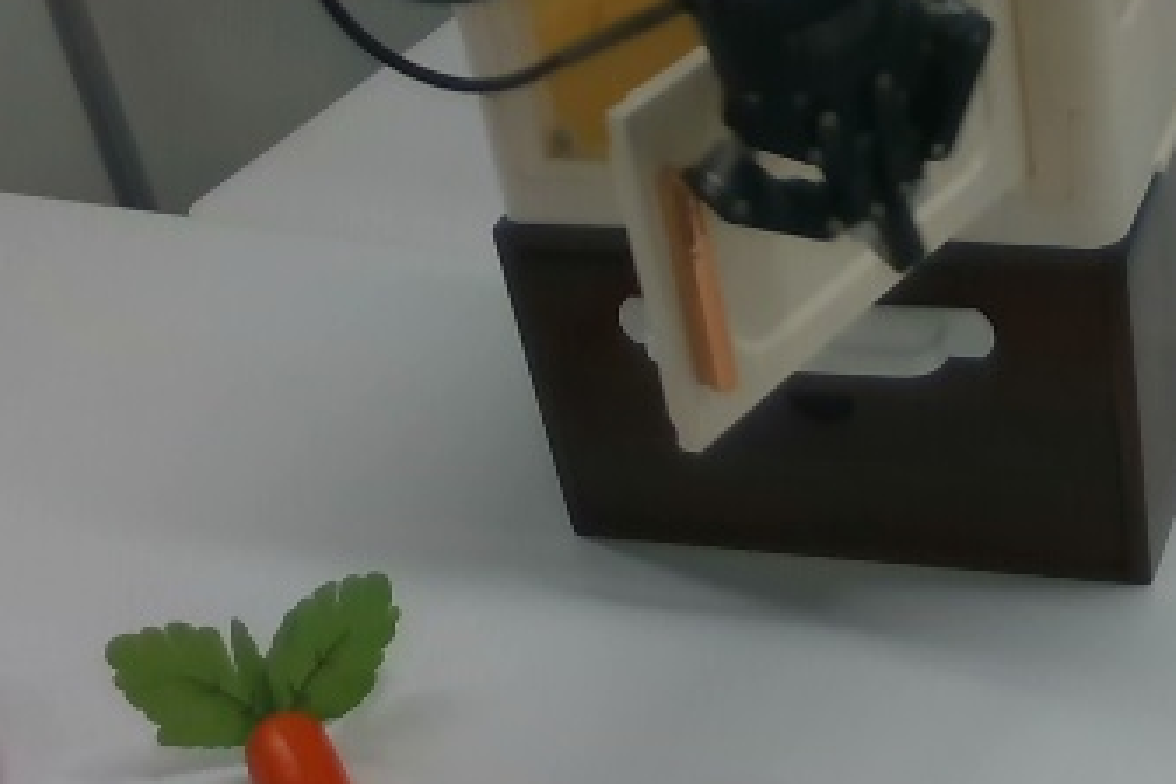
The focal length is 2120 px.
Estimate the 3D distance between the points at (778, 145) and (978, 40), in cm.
8.8
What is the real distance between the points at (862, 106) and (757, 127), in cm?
4.4
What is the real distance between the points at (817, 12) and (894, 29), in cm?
3.7
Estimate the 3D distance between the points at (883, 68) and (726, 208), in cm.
7.5
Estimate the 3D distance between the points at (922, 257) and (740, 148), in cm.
10.7
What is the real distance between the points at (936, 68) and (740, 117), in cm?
8.4
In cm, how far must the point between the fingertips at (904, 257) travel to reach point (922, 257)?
1.2
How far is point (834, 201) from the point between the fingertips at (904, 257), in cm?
5.7
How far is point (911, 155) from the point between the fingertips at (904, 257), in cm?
5.9
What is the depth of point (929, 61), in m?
0.800
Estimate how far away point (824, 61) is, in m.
0.716
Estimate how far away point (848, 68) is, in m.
0.722
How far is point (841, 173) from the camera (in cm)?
77.7
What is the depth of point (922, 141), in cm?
80.7
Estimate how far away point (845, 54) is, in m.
0.718
